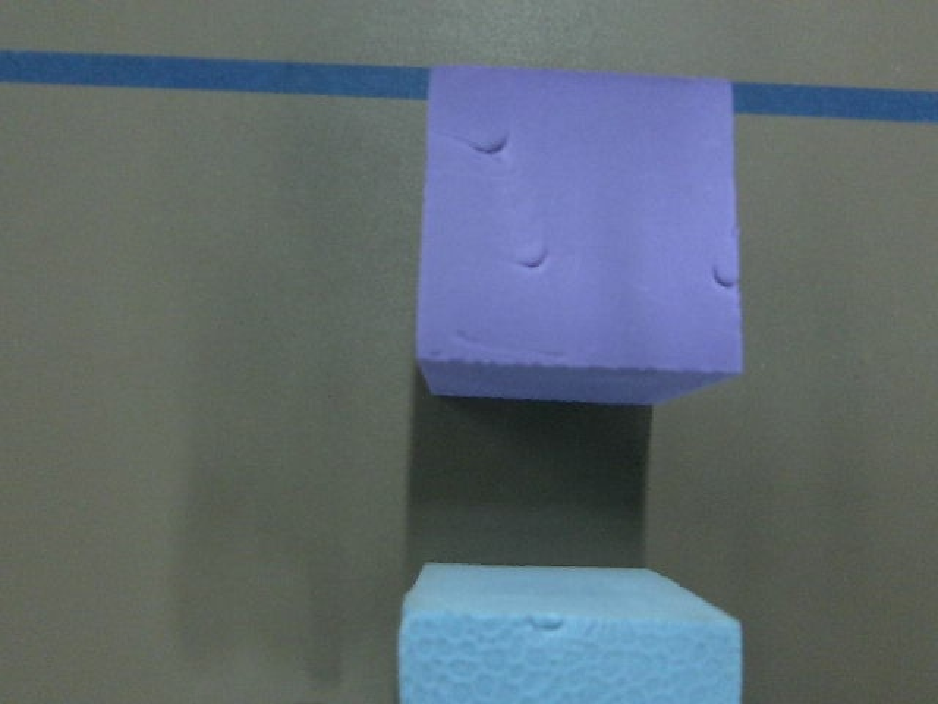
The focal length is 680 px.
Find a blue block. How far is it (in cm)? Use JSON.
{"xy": [490, 634], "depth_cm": 12.9}
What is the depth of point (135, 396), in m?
0.202
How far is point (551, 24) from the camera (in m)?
0.221
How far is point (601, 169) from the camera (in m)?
0.146
